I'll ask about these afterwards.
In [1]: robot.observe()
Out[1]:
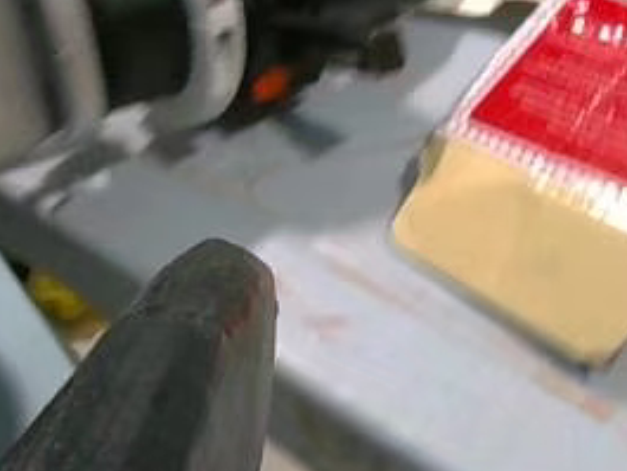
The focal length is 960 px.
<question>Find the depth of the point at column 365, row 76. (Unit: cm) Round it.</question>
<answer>30</answer>
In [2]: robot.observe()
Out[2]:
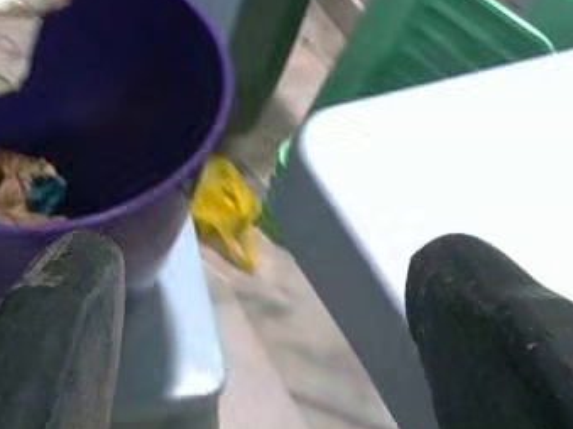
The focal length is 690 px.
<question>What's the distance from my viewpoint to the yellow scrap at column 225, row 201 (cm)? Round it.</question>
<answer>109</answer>
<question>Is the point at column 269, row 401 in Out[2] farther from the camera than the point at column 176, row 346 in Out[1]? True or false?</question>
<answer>true</answer>
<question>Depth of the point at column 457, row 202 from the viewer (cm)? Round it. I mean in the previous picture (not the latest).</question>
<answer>24</answer>
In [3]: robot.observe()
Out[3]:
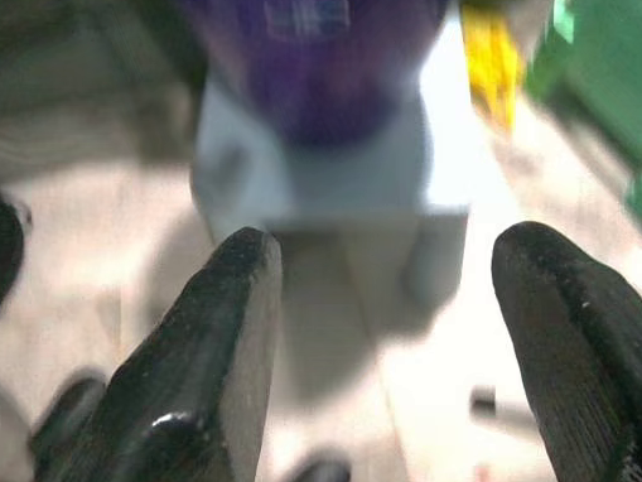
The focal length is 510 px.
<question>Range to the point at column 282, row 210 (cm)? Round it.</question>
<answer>50</answer>
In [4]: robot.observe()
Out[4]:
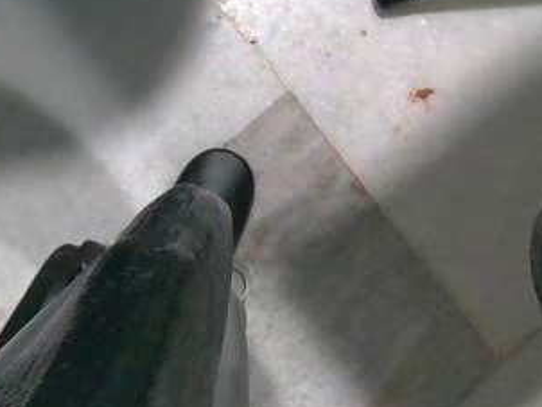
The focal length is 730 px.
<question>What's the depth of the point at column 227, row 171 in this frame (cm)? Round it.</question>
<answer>62</answer>
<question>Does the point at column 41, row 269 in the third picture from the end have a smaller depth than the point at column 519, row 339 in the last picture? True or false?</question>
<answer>true</answer>
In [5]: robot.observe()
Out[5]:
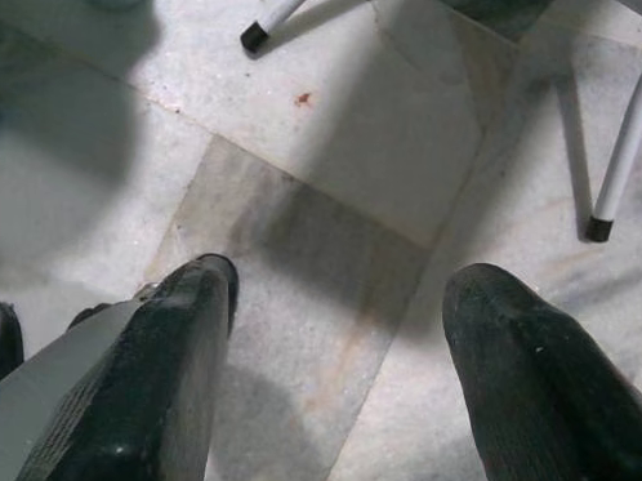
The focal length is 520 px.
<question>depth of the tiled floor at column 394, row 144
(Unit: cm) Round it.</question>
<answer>67</answer>
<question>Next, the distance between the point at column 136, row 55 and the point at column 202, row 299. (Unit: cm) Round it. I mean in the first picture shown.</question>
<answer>17</answer>
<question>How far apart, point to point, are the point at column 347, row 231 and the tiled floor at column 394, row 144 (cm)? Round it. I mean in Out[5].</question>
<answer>13</answer>
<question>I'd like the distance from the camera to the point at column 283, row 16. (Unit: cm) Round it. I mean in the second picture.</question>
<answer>95</answer>
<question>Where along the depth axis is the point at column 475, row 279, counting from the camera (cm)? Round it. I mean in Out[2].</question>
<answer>8</answer>
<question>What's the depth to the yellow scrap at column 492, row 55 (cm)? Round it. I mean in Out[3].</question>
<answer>81</answer>
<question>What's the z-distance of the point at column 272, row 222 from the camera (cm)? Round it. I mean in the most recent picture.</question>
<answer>65</answer>
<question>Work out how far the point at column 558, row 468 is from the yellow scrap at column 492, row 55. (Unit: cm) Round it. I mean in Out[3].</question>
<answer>85</answer>
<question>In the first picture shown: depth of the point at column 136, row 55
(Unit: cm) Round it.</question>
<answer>24</answer>
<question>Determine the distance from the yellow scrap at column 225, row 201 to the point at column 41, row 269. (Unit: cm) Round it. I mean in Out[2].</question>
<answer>101</answer>
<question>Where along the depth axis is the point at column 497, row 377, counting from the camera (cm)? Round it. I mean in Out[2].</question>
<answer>8</answer>
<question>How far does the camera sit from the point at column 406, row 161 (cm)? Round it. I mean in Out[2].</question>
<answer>25</answer>
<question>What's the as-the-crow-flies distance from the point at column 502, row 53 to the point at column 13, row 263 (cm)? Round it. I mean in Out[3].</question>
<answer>86</answer>
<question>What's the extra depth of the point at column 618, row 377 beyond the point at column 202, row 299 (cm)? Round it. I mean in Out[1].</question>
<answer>12</answer>
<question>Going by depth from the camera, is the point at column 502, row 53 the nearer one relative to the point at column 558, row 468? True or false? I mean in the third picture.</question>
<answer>false</answer>
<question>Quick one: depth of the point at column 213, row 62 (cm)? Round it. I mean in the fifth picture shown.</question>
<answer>65</answer>
